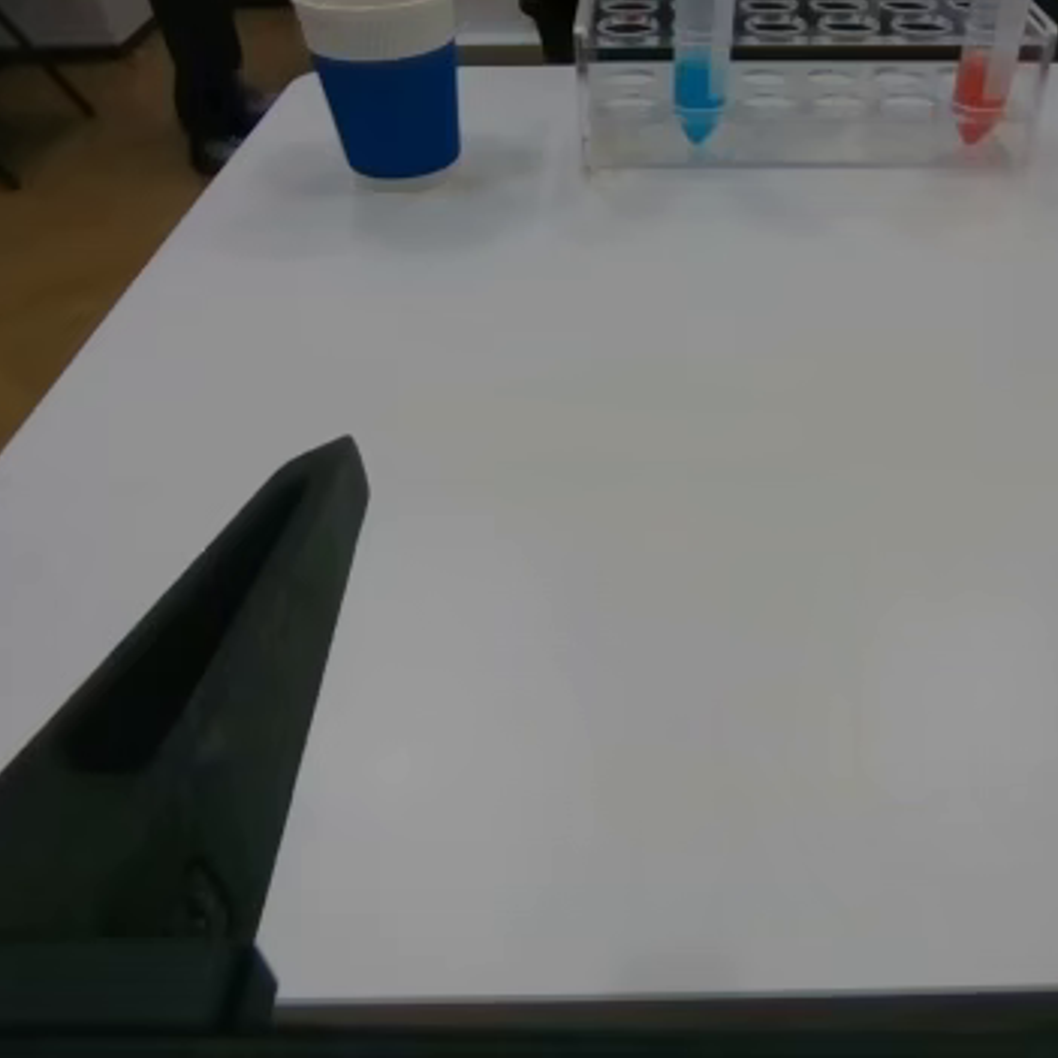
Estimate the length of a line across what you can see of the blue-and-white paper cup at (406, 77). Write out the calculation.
True size ≈ 6.2 cm
Endpoints: (321, 81), (453, 76)
Size in pixels = √((453 - 321)² + (81 - 76)²) = 132 px
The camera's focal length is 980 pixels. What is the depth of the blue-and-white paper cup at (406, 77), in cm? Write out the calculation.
Distance from the camera = focal length · true size / size in pixels = 980 · 6.2 / 132 = 46.0 cm
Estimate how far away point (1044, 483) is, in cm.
33.7
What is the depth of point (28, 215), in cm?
202.8
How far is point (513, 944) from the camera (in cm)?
22.3
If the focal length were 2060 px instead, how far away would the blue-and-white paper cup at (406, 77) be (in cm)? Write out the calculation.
Distance from the camera = focal length · true size / size in pixels = 2060 · 6.2 / 132 = 96.8 cm
